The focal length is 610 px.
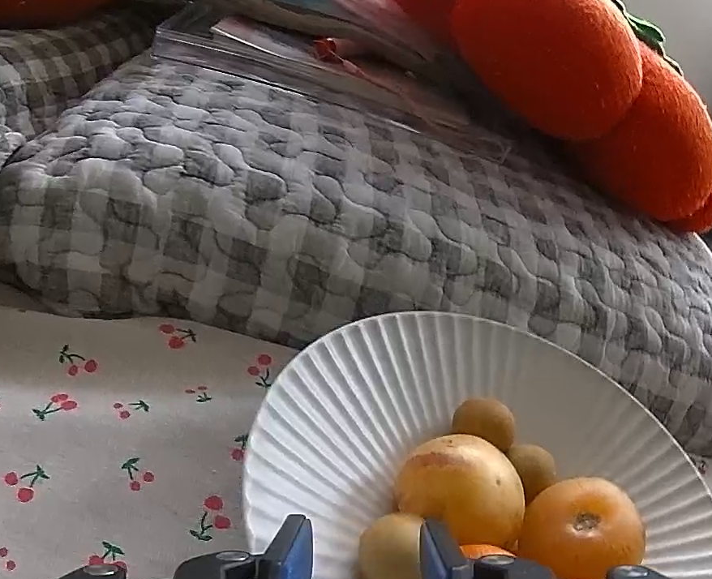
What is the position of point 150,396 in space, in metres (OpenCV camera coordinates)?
(-0.084, 0.042, 0.233)

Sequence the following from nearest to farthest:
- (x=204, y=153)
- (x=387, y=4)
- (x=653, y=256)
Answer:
(x=204, y=153) → (x=653, y=256) → (x=387, y=4)

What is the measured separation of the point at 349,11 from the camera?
44.1 centimetres

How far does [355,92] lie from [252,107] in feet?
0.313

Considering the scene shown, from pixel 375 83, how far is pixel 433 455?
0.284 m

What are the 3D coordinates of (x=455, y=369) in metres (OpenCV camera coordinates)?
(0.043, 0.034, 0.260)

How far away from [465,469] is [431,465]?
1.2cm

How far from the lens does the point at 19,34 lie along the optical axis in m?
0.346

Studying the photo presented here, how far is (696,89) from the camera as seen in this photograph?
198.7cm

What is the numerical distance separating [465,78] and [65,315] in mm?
340

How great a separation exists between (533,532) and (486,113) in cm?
33.1

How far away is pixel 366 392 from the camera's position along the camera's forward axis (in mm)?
232

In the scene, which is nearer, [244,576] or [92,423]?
[244,576]

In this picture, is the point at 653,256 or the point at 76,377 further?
the point at 653,256

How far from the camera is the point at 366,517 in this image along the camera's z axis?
0.201m

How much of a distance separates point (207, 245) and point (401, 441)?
0.390 ft

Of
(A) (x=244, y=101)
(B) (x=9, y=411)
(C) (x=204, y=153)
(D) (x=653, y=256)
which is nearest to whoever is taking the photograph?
(B) (x=9, y=411)

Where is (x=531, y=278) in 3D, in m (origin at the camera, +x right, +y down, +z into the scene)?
(0.089, -0.007, 0.301)

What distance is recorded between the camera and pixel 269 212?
26.8 cm

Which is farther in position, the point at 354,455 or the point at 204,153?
the point at 204,153

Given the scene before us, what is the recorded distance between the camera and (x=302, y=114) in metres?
0.336

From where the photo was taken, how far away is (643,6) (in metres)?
1.880

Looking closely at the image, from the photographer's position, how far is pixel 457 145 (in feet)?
1.266
